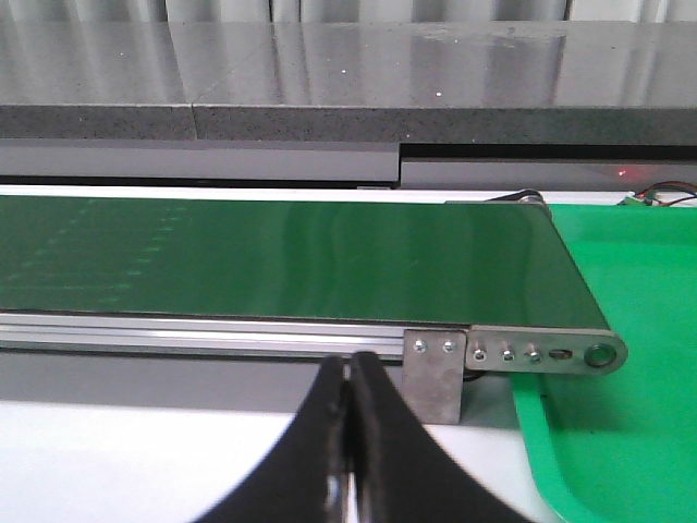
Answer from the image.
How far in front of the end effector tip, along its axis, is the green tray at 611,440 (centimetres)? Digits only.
14.0
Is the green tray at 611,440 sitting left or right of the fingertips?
right
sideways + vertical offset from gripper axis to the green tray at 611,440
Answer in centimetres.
right: 14.4, then down: 13.2
